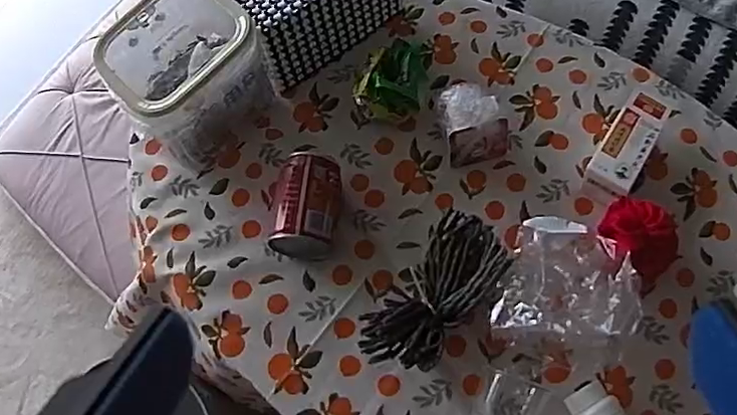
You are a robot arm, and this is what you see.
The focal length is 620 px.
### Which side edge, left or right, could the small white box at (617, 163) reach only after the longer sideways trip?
Left

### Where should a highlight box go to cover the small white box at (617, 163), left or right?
Right

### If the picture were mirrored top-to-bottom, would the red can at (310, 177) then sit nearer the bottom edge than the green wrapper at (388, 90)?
No

